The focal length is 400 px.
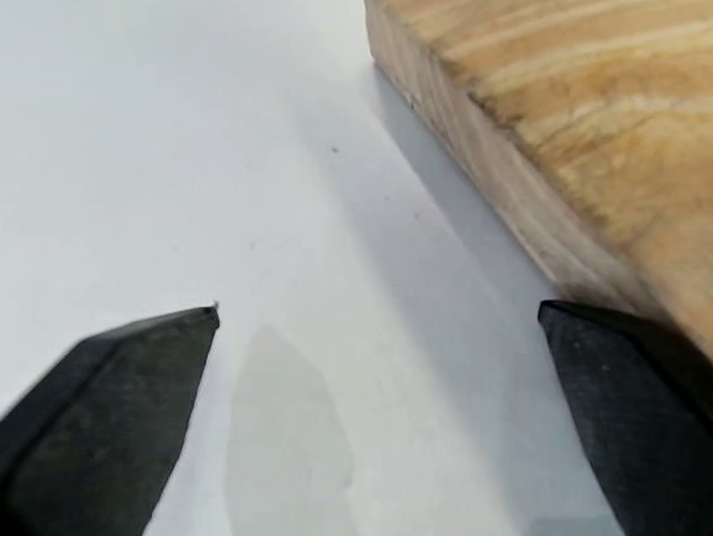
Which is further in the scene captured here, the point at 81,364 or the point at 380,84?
the point at 380,84

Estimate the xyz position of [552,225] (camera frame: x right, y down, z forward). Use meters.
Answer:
(0.044, -0.009, 0.092)

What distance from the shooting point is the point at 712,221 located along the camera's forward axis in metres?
0.075

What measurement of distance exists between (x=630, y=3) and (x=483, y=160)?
0.172 ft

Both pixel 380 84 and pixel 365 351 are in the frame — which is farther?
pixel 380 84

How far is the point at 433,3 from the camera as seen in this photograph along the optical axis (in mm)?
132

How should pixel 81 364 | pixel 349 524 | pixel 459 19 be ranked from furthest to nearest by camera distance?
pixel 459 19 > pixel 349 524 > pixel 81 364

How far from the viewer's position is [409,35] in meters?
0.130

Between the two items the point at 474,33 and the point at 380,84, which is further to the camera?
the point at 380,84

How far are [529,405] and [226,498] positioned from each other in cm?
7.7

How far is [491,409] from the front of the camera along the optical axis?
9.7cm

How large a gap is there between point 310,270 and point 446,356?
0.049 meters

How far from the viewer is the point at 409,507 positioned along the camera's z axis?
88 mm

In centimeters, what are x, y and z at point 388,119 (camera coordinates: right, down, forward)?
(1.2, -5.6, 15.7)

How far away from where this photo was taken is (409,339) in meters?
0.109

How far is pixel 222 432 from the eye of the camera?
0.102 meters

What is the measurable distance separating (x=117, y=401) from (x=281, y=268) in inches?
2.76

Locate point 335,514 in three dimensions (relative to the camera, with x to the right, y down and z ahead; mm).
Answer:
(-5, 57, 89)

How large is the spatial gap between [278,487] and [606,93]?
4.66 inches

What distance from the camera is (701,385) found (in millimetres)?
57

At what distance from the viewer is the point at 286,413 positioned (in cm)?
10.3

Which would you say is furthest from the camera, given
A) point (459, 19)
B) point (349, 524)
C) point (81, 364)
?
point (459, 19)

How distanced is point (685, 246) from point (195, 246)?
13.0cm
